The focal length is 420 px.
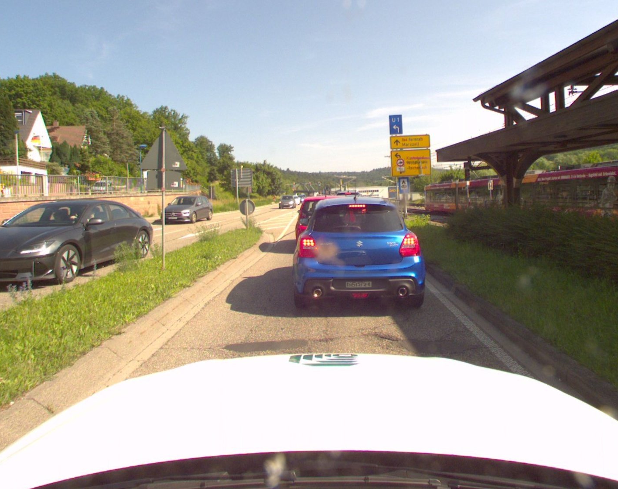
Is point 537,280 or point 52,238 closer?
point 537,280

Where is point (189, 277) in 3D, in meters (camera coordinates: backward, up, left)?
(-7.14, -0.51, 1.96)

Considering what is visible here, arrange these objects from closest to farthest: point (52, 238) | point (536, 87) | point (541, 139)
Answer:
point (52, 238)
point (541, 139)
point (536, 87)

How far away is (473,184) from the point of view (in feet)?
119

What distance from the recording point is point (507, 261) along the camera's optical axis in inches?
302

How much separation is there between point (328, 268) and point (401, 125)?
49.3 feet

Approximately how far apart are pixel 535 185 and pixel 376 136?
16396 millimetres

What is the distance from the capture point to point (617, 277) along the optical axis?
5.92 meters

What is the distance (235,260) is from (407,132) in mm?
12708

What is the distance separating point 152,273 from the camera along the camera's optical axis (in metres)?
7.33

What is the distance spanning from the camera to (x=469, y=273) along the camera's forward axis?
21.4ft

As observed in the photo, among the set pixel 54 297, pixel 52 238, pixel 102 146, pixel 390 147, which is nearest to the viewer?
pixel 54 297

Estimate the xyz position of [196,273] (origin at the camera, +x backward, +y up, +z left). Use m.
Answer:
(-7.54, -0.47, 1.95)

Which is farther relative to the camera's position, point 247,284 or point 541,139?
point 541,139

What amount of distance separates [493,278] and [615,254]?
1.58 meters

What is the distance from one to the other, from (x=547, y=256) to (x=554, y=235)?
825mm

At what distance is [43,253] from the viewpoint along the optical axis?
24.5 feet

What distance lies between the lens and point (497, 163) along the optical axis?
12.7 meters

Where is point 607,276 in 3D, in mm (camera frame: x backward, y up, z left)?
(-5762, -415, -4063)

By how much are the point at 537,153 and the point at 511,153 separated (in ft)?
3.23

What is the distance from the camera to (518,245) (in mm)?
8592

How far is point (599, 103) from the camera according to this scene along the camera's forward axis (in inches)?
260

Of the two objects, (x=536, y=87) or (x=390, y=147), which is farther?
(x=390, y=147)
